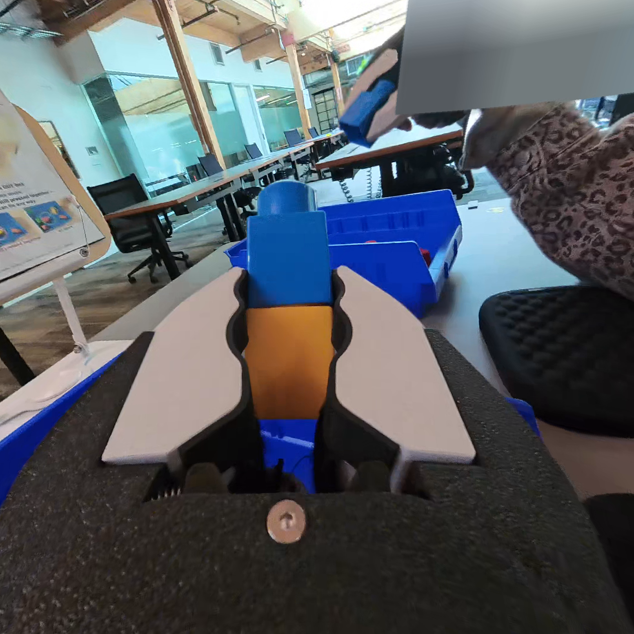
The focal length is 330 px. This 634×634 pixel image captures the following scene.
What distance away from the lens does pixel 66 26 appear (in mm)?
3878

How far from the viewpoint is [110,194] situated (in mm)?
2705

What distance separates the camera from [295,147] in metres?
4.373

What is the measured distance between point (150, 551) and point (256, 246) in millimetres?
96

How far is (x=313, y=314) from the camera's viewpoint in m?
0.117

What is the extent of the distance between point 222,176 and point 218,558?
3.570m

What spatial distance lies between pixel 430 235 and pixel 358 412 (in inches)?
19.93

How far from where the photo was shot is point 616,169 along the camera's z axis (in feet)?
1.008

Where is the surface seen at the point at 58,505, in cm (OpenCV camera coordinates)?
(-4.4, 3.2, 5.4)

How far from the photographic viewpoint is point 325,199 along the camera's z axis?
457.9 cm

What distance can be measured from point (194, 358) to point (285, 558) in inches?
1.96

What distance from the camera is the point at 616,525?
18.5 cm

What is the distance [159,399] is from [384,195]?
2007mm

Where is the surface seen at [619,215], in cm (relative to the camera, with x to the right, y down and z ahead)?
(25.9, -9.0, 30.6)

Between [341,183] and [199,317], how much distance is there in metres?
2.385

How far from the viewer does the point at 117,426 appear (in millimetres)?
66

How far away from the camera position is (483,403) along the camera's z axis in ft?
0.254

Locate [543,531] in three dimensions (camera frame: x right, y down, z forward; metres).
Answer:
(0.035, 0.033, 0.058)
